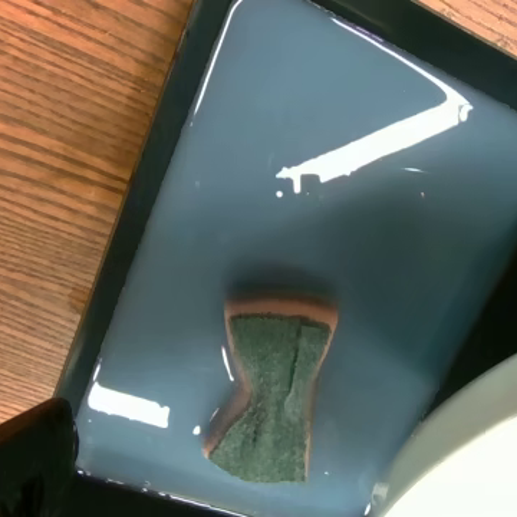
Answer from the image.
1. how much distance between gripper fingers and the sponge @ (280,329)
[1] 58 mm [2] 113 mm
[2] 113 mm
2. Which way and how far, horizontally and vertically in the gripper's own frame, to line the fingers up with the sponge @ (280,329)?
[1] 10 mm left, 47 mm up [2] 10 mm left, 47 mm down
[2] 10 mm left, 47 mm down
